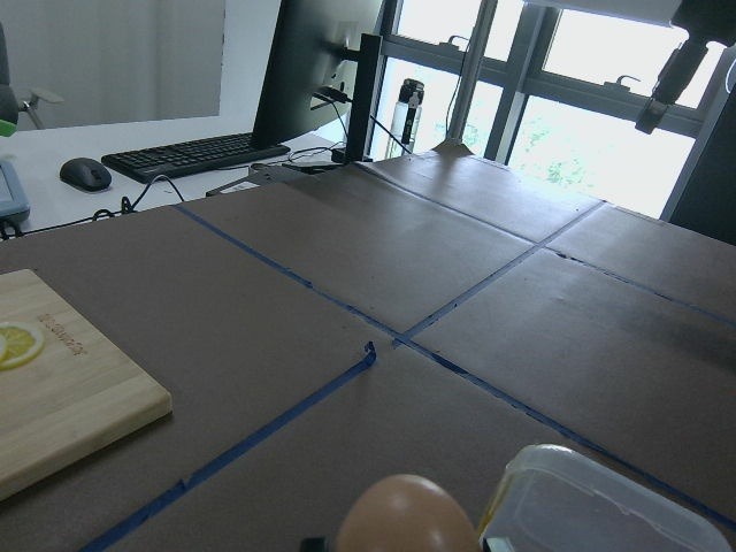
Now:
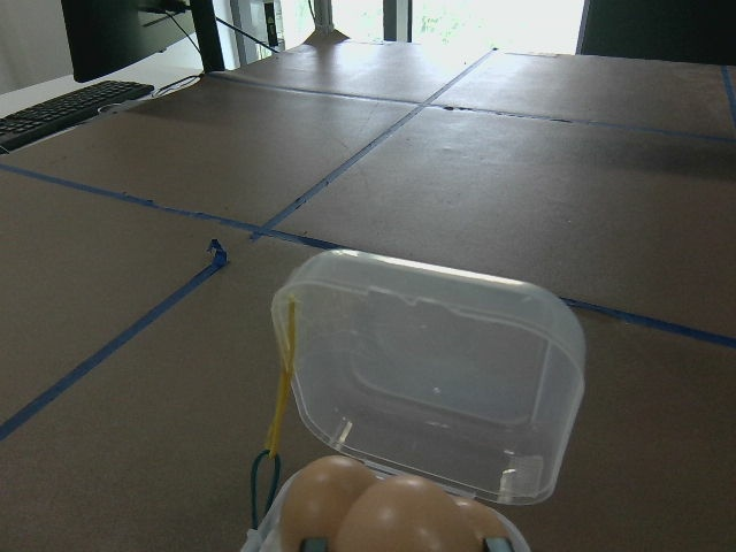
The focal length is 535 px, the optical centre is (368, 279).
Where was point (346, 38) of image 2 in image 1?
[470, 154]
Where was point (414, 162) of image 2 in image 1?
[531, 305]
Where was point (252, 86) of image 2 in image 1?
[390, 185]
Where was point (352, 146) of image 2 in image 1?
[477, 273]
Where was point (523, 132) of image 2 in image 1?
[629, 300]
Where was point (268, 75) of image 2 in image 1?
[403, 177]
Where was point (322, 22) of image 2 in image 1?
[453, 135]
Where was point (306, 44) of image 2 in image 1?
[435, 151]
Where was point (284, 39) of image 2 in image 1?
[415, 140]
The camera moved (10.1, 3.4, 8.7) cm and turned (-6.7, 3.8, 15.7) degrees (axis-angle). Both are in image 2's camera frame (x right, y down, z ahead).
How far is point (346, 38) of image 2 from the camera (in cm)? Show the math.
In image 1: (470, 154)
Lens distortion: small
Without the rotation = (470, 154) rotated by (6.7, -3.8, -15.7) degrees = (390, 69)
Parallax in x = 390 - 346 = 44 px
Pixels from centre = 390 - 368 = 22 px
Depth = (focal length * move right - pixels from centre * move ahead) / parallax = (535 * 10.1 - 22 * 8.7) / 44 = (5403.5 - 191.4) / 44 = 5212.1 / 44 = 118.5 cm
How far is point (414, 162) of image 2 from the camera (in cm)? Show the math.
In image 1: (531, 305)
Lens distortion: small
Without the rotation = (531, 305) rotated by (6.7, -3.8, -15.7) degrees = (487, 203)
Parallax in x = 487 - 414 = 73 px
Pixels from centre = 487 - 368 = 119 px
Depth = (focal length * move right - pixels from centre * move ahead) / parallax = (535 * 10.1 - 119 * 8.7) / 73 = (5403.5 - 1035.3) / 73 = 4368.2 / 73 = 59.8 cm
